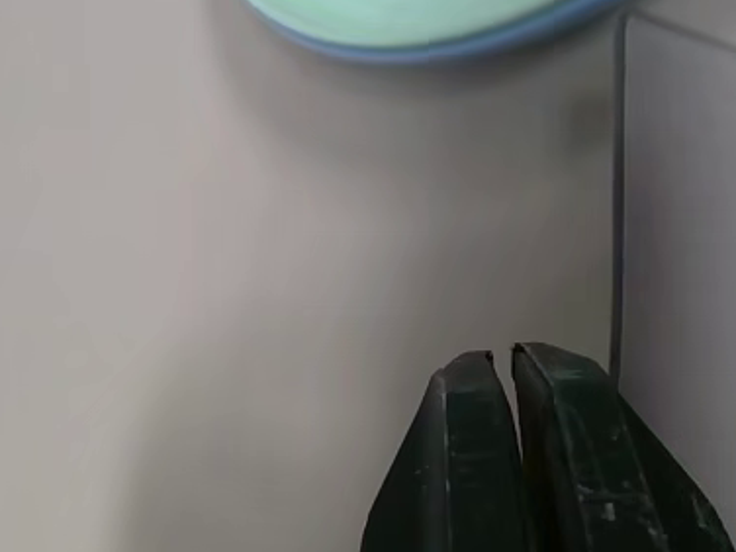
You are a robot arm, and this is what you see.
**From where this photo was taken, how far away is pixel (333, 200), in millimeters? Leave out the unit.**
194

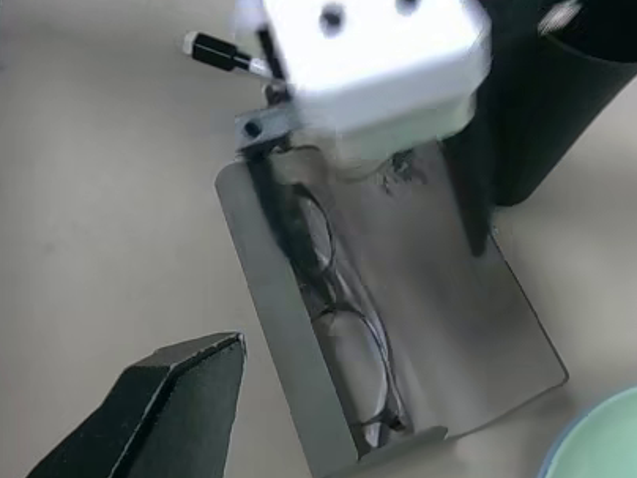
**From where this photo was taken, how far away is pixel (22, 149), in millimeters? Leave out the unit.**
315

